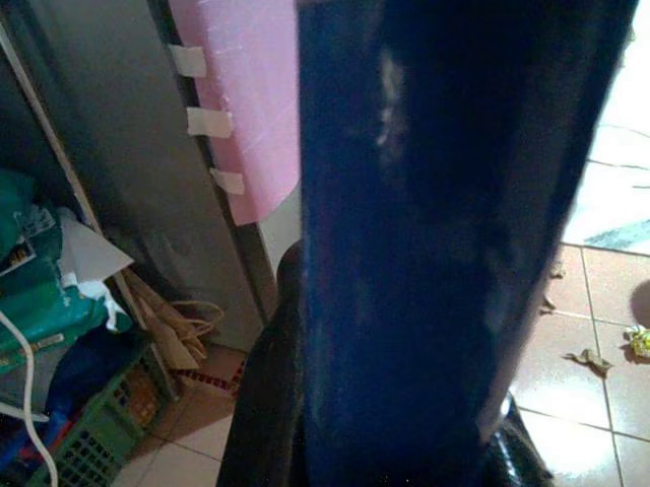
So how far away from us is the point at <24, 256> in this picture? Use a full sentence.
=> By my estimate, the point at <24, 256> is 61.0 centimetres from the camera.
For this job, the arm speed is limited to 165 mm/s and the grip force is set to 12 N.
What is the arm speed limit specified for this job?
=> The arm speed limit is 165 mm/s.
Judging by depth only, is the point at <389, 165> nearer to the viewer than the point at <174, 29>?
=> yes
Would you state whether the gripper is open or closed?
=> This cannot be determined clearly.
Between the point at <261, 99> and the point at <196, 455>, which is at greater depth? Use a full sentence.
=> Of the pair the point at <261, 99> and the point at <196, 455>, the one farther out is the point at <196, 455>.
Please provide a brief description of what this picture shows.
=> A large dark blue object fills the centre of an indoor view, with a grey panel, a taped pink sheet and a green crate of items to the left, and a tiled floor with dry leaves to the right.
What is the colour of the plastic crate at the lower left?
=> The plastic crate is green.
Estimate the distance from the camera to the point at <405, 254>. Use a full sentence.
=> Measured from the camera, the point at <405, 254> is 4.9 centimetres away.
